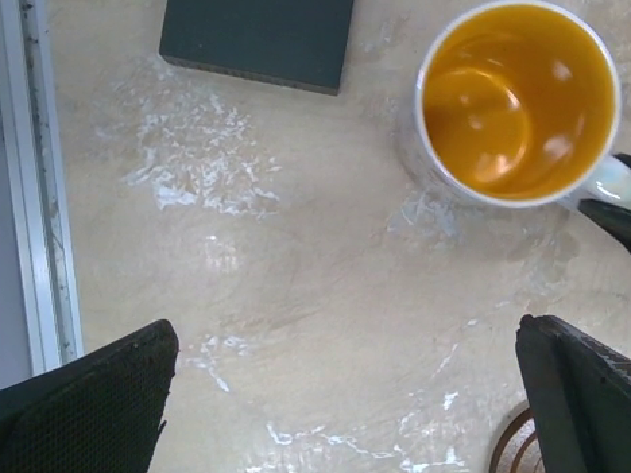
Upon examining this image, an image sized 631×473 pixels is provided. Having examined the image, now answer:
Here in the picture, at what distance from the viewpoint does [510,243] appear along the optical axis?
14.08 inches

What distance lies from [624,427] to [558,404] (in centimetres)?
3.7

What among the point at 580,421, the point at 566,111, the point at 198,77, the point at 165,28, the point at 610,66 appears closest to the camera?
the point at 580,421

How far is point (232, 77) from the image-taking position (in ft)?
1.14

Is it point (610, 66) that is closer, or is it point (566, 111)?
point (610, 66)

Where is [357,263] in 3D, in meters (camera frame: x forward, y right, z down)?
(0.356, 0.027, 0.017)

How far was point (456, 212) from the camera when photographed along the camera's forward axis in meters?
0.36

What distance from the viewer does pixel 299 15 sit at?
12.80 inches

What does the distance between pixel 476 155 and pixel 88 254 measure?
9.08 inches

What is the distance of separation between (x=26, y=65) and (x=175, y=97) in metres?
0.09

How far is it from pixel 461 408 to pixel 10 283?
288 millimetres

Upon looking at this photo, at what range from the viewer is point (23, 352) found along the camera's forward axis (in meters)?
0.37

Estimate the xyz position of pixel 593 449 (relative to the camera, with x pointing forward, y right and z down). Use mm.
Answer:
(104, 53, 41)

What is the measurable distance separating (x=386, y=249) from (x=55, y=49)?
0.731ft

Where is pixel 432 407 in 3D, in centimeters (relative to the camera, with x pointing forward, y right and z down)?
(36.2, 7.5, 10.9)

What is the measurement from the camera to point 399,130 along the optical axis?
0.35m

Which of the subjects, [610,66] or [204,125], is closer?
[610,66]

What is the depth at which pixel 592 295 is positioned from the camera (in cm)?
36.0

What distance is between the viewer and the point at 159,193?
0.35 m

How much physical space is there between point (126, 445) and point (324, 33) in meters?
0.26

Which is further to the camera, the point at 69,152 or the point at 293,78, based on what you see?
the point at 69,152

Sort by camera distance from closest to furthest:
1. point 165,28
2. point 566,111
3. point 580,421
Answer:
1. point 580,421
2. point 566,111
3. point 165,28

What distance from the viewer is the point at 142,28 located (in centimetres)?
34.7
